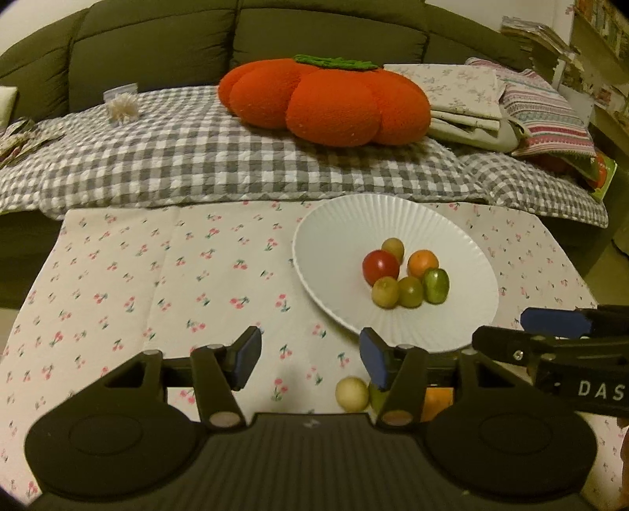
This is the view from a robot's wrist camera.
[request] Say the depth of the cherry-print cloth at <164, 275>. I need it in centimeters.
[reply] 27.6 centimeters.
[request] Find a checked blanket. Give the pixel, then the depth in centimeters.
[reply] <196, 157>, 35.3 centimeters
